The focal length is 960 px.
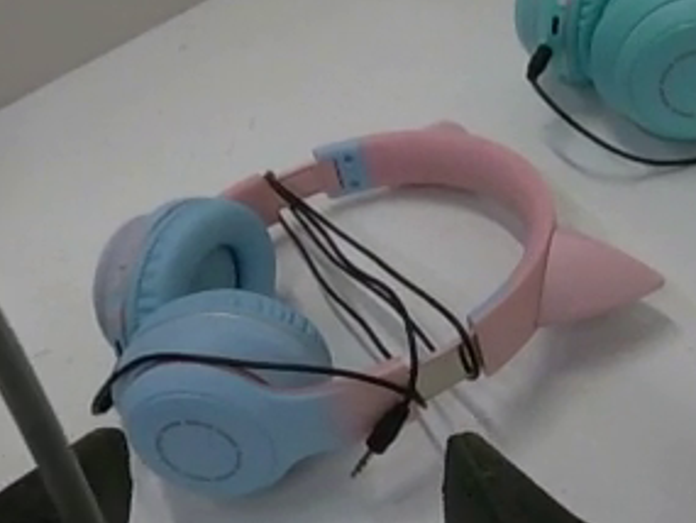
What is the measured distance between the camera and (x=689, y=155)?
17.55 inches

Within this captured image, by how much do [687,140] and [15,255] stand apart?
1.205 ft

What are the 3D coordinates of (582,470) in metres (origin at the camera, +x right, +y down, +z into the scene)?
(0.086, 0.077, 0.350)

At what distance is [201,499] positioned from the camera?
39.0 cm

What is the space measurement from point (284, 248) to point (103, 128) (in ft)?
0.670

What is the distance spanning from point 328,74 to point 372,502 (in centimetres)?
30.3

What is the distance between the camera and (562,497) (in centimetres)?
34.5

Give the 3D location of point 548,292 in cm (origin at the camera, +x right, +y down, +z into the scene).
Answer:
(7.6, 1.2, 36.8)

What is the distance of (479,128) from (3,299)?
0.904 ft

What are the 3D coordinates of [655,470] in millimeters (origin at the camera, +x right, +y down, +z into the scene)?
(110, 75, 342)

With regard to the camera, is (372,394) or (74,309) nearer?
(372,394)

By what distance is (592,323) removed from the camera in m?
0.397

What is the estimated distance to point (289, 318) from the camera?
362 mm

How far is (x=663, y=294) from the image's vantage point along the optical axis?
398mm

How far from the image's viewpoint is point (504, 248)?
1.442 feet

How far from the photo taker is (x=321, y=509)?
37.1 cm

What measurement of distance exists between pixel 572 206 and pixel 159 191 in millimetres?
237

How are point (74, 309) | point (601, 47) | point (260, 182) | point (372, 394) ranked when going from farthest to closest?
point (74, 309)
point (260, 182)
point (601, 47)
point (372, 394)

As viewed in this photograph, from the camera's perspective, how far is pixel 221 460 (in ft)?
1.153

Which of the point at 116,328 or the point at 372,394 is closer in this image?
the point at 372,394

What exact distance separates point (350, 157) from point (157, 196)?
0.436 feet

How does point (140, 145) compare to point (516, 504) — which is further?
point (140, 145)

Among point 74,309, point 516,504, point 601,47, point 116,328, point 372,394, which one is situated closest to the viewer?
point 516,504
